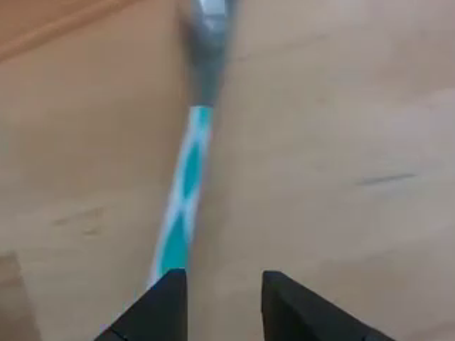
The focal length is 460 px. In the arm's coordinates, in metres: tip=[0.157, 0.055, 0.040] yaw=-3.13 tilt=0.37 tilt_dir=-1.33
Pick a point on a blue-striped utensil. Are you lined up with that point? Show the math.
Blue-striped utensil: at (186, 191)
Where the gripper would land: (226, 264)
Error right in the image ≈ -0.014 m
Error up in the image ≈ 0.025 m
Image right, in the arm's axes = (cos(yaw), sin(yaw)) = (cos(-3.13), sin(-3.13)) = (-1.000, -0.012)
Image up, in the arm's axes = (-sin(yaw), cos(yaw)) = (0.012, -1.000)
Move = error right * image right + error up * image up = -0.014 * (-1.000, -0.012) + 0.025 * (0.012, -1.000) = (0.014, -0.025) m
New position = tip + move = (0.157, 0.055) + (0.014, -0.025) = (0.171, 0.030) m
Distance to move = sqrt(0.014^2 + (-0.025)^2) = 0.029 m
Lined up (within 0.02 m)? 0.029 >= 0.02, so no
